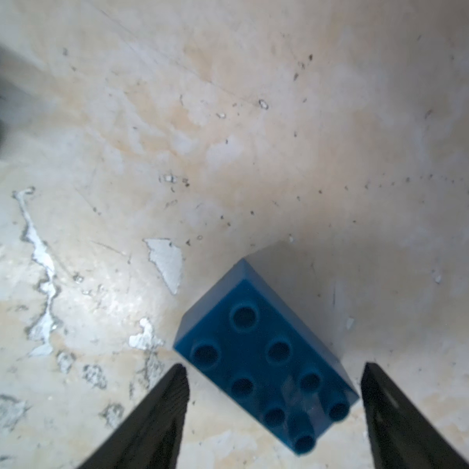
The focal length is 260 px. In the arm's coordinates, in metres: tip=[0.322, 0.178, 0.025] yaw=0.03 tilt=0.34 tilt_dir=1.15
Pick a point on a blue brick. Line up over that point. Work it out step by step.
Blue brick: pixel (241, 337)
Where the gripper would land: (269, 378)
Gap right in the image ≈ -0.010 m
Gap up in the image ≈ 0.019 m
Image right, in the arm's axes = (cos(yaw), sin(yaw)) = (cos(0.03), sin(0.03)) = (1.000, 0.030)
Image up, in the arm's axes = (-sin(yaw), cos(yaw)) = (-0.030, 1.000)
Move = gap right × image right + gap up × image up = -0.010 × (1.000, 0.030) + 0.019 × (-0.030, 1.000) = (-0.011, 0.019) m
New position = tip + move = (0.322, 0.178) + (-0.011, 0.019) = (0.311, 0.197) m
Length of the move = √((-0.011)² + 0.019²) = 0.022 m
Lined up to begin with (within 0.02 m)? 0.022 ≥ 0.02, so no
